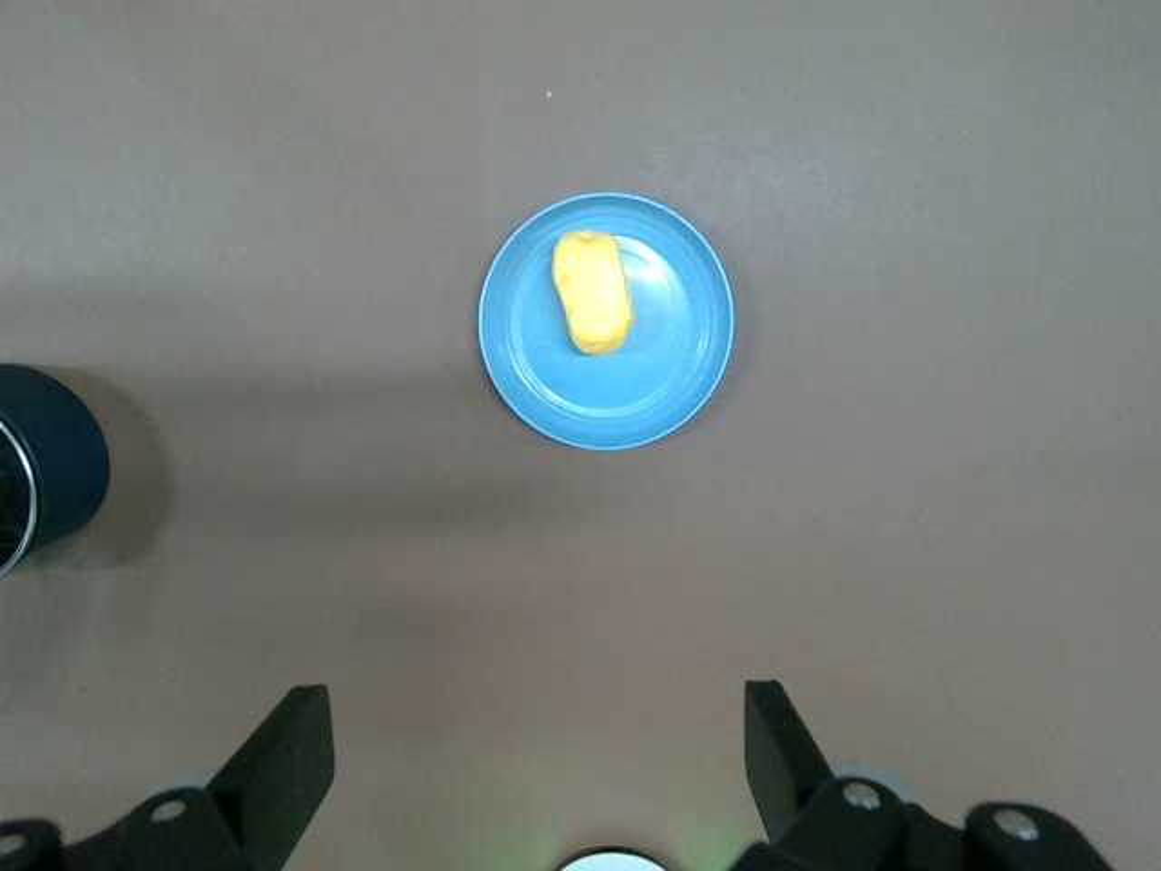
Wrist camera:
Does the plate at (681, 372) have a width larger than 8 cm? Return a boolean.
true
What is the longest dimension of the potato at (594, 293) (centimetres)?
8.9 cm
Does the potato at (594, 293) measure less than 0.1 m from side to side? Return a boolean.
true
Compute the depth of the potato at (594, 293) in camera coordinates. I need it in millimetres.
508 mm
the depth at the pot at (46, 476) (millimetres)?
528 mm
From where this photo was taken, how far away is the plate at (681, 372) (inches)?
22.2 in
